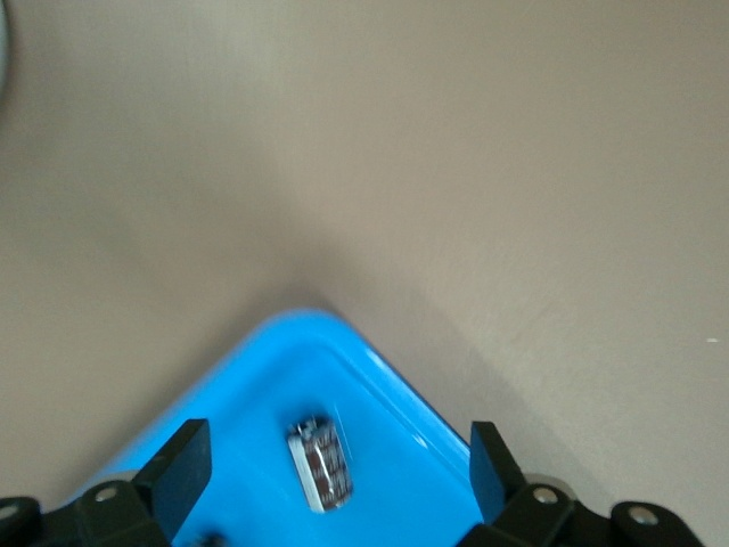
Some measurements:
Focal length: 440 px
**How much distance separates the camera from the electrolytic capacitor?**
10.1 in

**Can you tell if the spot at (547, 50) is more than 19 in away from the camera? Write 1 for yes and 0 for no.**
0

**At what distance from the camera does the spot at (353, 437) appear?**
10.6 in

